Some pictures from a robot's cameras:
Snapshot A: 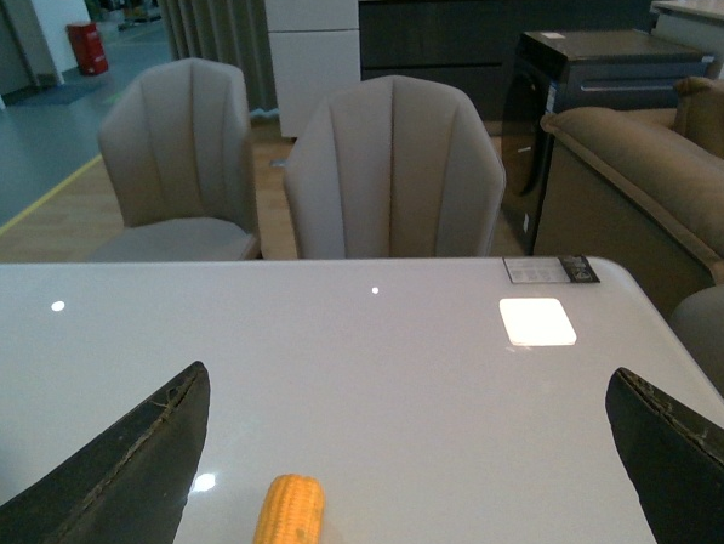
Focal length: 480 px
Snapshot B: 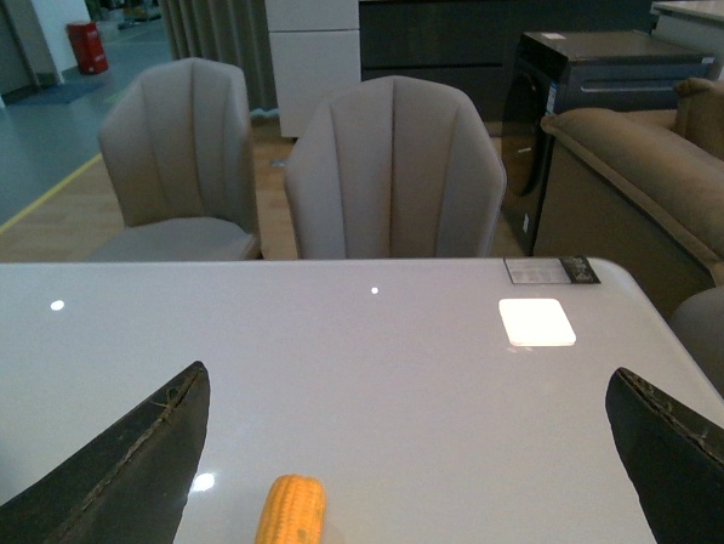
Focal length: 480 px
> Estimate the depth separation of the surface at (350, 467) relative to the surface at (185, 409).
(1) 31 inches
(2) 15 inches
2
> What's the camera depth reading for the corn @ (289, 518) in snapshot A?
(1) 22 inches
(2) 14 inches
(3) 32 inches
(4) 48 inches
2
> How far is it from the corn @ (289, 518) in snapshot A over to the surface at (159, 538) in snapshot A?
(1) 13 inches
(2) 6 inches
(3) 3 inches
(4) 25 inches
1
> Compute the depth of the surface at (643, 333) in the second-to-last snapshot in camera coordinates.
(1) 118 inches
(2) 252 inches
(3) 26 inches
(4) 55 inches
3
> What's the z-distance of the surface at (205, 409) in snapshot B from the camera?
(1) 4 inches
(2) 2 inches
1
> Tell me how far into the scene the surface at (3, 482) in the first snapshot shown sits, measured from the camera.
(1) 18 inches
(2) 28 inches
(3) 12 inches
1
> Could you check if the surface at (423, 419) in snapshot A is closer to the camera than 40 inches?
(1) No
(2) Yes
2
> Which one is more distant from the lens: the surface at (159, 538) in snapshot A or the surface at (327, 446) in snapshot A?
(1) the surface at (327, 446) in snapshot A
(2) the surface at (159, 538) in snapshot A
1
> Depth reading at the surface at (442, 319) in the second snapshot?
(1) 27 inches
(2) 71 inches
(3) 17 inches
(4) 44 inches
1
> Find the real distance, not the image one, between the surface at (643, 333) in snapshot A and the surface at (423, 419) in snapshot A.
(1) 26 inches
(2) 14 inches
2
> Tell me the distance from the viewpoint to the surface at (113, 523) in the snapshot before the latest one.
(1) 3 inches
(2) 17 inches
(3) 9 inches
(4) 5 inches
1
